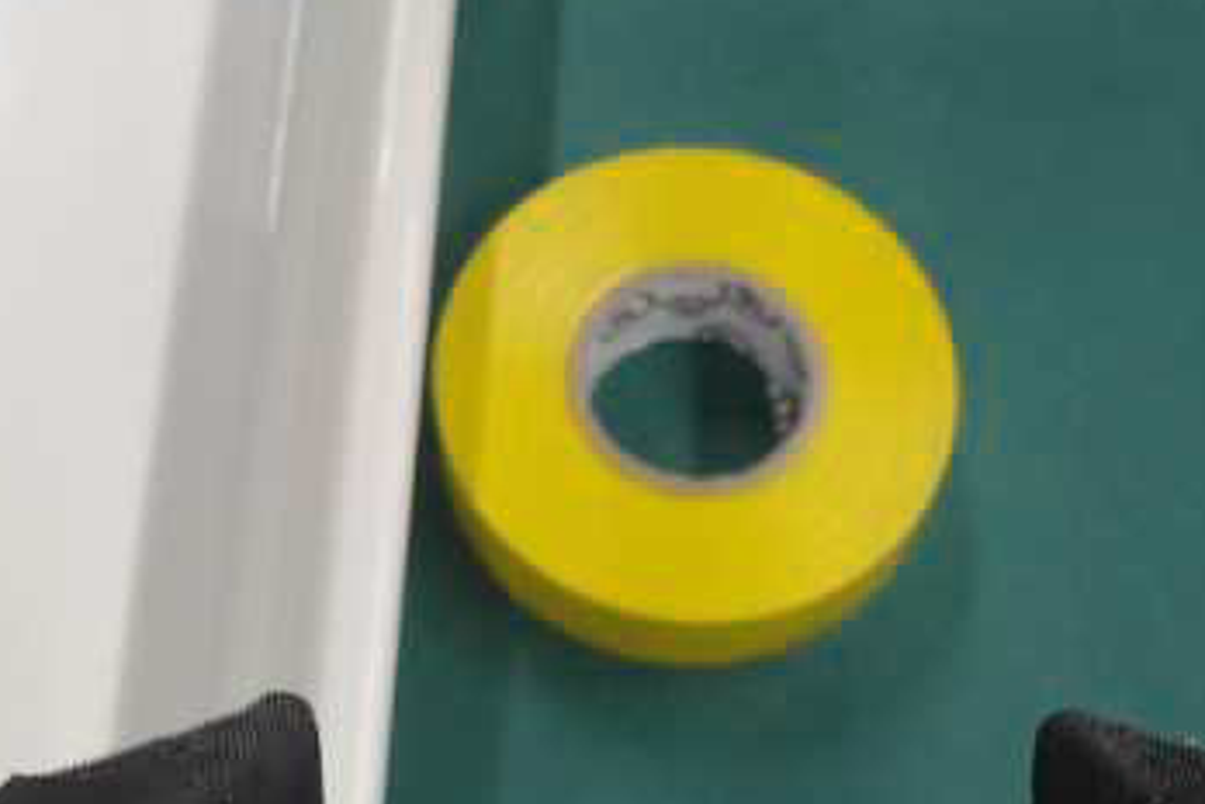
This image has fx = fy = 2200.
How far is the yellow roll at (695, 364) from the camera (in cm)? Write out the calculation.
Physical span ~ 7.6 cm
Opposite edges: (695, 150), (695, 663)
Span in the image = 663 - 150 = 513 px
Distance = focal length * physical span / span in the image = 2200 * 7.6 / 513 = 32.6 cm
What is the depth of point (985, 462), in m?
0.328
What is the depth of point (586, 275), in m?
0.313
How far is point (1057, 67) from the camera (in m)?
0.352
